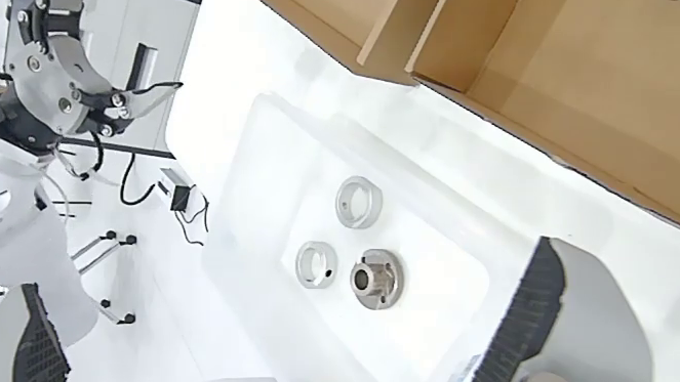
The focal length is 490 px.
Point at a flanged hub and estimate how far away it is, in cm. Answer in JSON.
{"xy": [377, 274], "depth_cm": 43.1}
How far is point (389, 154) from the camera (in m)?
0.45
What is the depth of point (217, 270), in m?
0.51
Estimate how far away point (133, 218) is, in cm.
320.3
